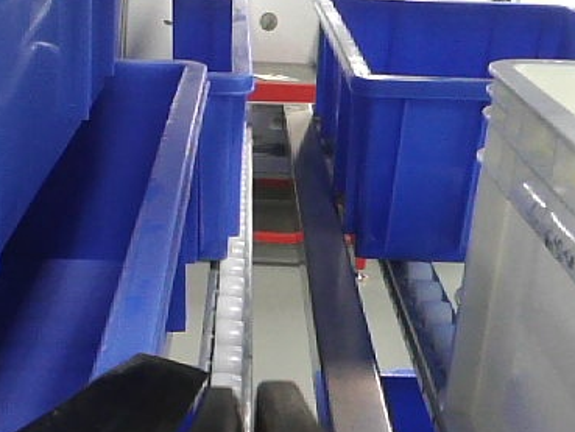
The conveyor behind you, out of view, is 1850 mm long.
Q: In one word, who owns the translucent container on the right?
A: Unknown
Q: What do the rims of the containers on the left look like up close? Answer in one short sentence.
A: They are scuffed and scratched, with pale worn marks.
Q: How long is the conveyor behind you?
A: 1850 mm long
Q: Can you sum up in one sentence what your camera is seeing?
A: Blue plastic bins and a translucent container sit on either side of a narrow gap with roller tracks and a metal rail, with red bars further back.
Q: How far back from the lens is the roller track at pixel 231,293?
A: 63.4 cm
